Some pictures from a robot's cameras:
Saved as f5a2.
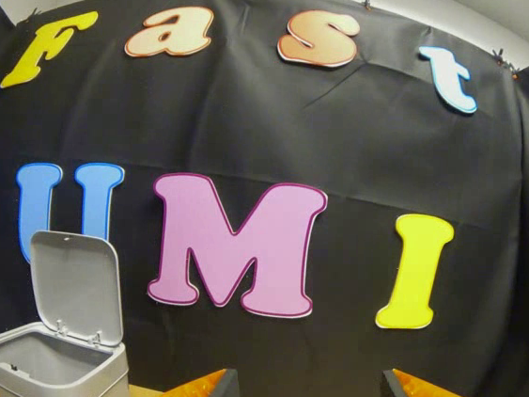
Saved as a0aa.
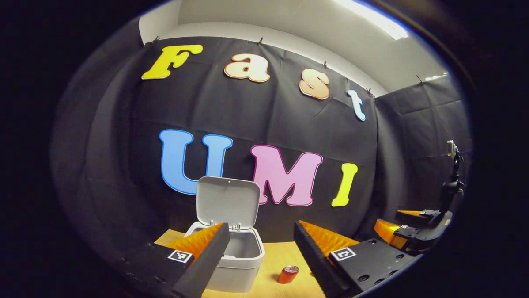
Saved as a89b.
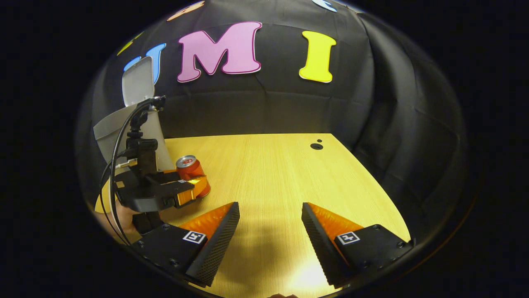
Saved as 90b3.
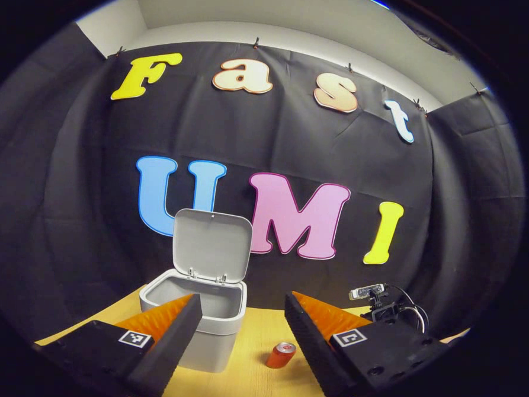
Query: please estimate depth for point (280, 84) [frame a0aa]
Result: Approximately 64.4 centimetres.
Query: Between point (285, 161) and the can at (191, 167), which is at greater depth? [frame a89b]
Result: Point (285, 161).
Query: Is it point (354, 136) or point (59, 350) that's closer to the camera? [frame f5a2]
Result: Point (59, 350).
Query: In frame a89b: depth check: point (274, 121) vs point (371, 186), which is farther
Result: Point (274, 121).
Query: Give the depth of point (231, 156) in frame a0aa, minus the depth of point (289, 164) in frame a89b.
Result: 18.1 centimetres.
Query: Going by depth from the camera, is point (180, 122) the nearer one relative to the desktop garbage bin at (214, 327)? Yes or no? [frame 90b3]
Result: No.
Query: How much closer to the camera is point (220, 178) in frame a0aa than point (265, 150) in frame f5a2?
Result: 23.6 centimetres.
